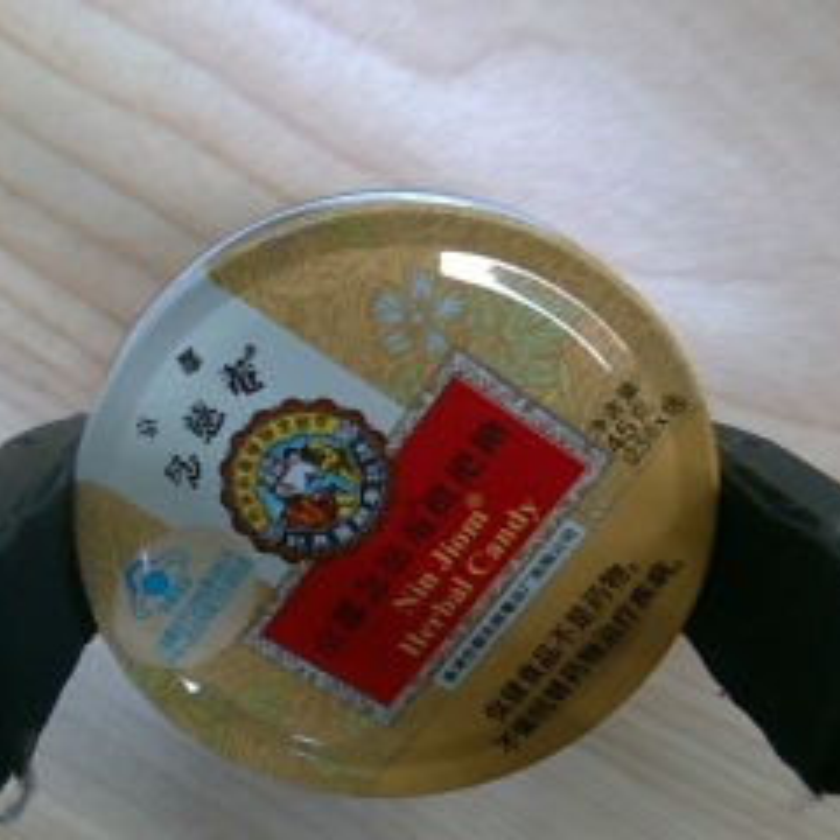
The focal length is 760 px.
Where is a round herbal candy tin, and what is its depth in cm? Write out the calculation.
Location: (397, 467)
Opposite edges: (111, 378), (683, 616)
Span in pixels = sqrt((683 - 111)^2 + (616 - 378)^2) = 620 px
True span ≈ 5.9 cm
Depth = focal length * true span / span in pixels = 760 * 5.9 / 620 = 7.2 cm
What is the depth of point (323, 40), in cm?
10.1
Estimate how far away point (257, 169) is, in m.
0.10
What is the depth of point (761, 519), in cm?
7.2
